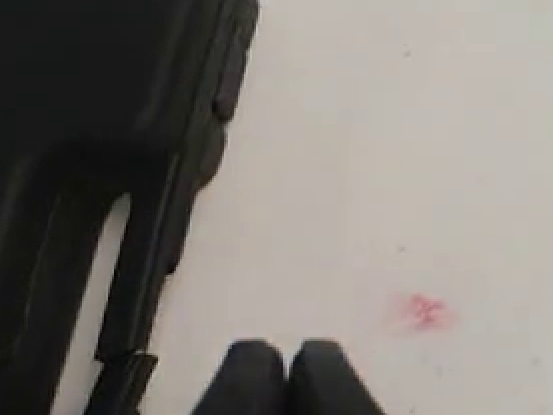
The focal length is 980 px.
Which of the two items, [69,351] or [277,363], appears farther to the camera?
[69,351]

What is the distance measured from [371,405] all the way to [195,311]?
0.805 feet

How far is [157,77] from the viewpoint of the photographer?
1.007 ft

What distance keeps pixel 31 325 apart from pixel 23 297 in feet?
0.04

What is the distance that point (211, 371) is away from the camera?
331mm

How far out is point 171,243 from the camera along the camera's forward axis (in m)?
0.32

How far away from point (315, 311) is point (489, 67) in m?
0.10

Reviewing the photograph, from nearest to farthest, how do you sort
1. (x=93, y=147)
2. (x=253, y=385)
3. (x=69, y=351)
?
(x=253, y=385) → (x=93, y=147) → (x=69, y=351)

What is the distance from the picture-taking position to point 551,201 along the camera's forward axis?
31.5 cm

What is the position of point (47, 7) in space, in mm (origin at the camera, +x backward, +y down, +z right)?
(-320, -65, -74)

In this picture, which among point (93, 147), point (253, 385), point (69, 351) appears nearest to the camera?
point (253, 385)

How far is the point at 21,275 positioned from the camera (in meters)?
0.31

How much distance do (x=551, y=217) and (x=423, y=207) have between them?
0.04 metres

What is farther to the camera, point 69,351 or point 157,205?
point 69,351

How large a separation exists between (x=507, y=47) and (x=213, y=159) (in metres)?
0.11

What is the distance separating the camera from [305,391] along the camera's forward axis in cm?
10.1

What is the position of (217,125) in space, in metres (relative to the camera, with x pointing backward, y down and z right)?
(-0.338, -0.028, -0.020)

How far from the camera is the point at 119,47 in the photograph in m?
0.31

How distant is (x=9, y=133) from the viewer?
308 millimetres

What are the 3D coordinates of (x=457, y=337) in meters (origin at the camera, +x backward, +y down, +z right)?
(-0.312, 0.041, 0.057)

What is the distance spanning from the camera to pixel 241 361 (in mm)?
110

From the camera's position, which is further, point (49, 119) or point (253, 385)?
point (49, 119)
